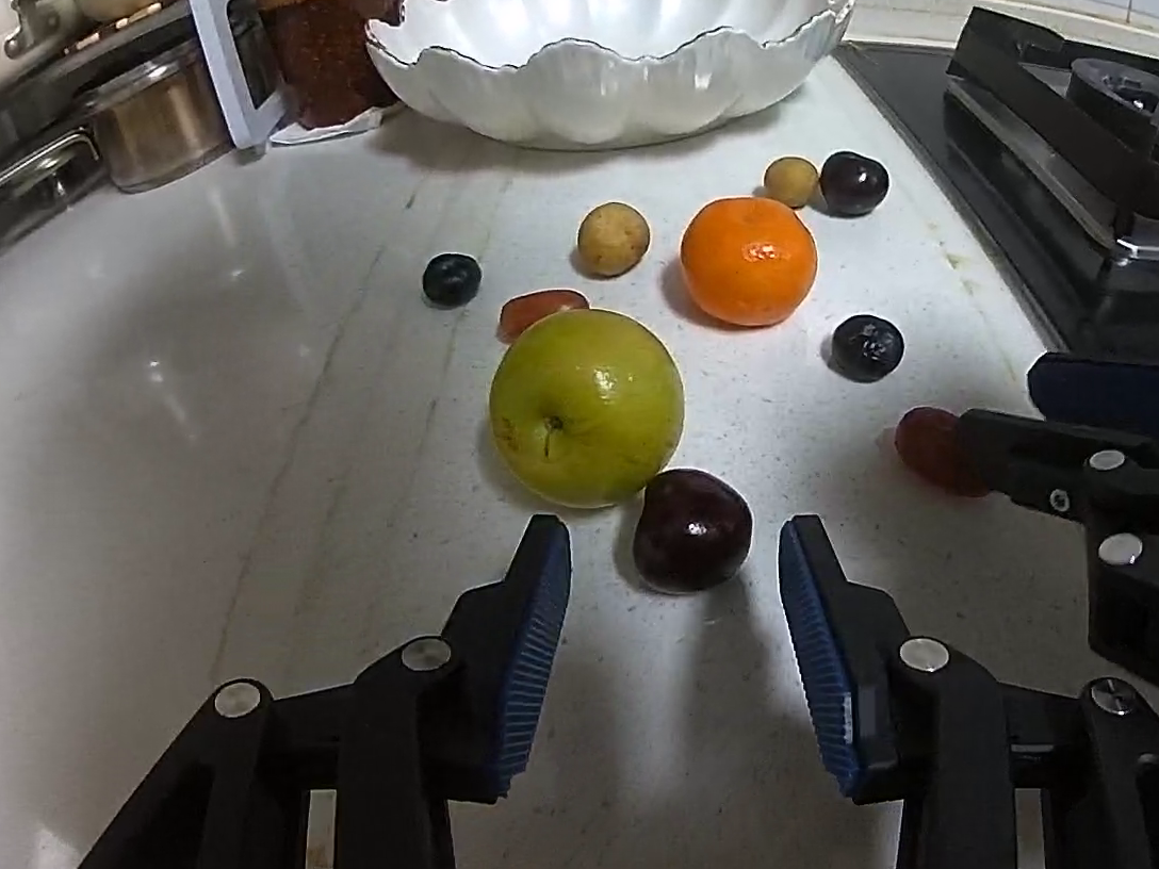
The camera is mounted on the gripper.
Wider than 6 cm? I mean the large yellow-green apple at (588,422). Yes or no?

No.

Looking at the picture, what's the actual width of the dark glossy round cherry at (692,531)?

Approx. 2.6 cm.

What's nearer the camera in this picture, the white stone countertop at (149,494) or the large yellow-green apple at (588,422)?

The large yellow-green apple.

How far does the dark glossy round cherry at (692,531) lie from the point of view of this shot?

Approx. 14.0 cm.

